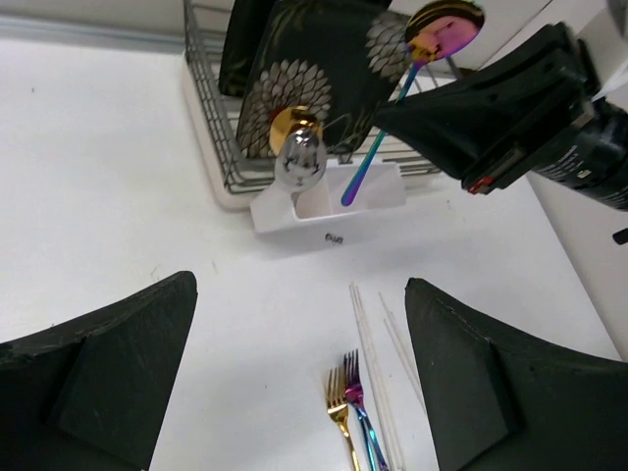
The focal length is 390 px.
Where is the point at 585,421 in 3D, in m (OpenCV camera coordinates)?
(0.038, 0.026, 0.054)

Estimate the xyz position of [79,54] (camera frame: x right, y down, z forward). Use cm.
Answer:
(-29.0, -22.9, 47.2)

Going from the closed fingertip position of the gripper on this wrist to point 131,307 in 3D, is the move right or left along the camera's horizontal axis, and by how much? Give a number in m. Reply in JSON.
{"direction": "left", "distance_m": 0.043}

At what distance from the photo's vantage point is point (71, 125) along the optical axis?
435mm

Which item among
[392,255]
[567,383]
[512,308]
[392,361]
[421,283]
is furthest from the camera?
[512,308]

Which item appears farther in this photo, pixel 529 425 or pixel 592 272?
pixel 592 272

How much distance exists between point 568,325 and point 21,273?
845 mm

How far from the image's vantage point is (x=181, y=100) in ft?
1.683

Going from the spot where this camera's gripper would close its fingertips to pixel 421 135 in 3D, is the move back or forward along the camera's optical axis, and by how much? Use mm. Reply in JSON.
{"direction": "forward", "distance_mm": 131}

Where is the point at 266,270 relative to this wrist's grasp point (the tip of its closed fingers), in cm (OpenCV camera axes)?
(-5.3, 2.2, 32.9)

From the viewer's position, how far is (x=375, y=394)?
48.1 cm

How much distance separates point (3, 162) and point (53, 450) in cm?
43.1

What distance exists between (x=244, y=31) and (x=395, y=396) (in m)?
0.469

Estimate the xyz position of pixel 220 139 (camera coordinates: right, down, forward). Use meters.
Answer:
(-0.107, -0.113, 0.438)

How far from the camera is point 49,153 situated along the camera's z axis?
413mm

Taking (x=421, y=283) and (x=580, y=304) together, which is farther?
(x=580, y=304)

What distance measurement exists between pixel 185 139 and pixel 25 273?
0.235m

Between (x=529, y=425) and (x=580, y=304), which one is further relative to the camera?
(x=580, y=304)

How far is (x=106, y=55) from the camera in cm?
48.8

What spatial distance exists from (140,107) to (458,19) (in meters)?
0.408

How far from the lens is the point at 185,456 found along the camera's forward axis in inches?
14.37

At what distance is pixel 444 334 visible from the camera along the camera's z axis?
104mm

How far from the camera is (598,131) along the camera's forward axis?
0.807 ft

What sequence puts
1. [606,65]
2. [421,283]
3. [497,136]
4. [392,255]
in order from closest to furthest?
[421,283]
[606,65]
[497,136]
[392,255]

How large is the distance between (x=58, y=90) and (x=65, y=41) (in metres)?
0.080

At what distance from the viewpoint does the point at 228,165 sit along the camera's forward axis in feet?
1.436

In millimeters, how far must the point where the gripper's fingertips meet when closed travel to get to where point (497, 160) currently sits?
186
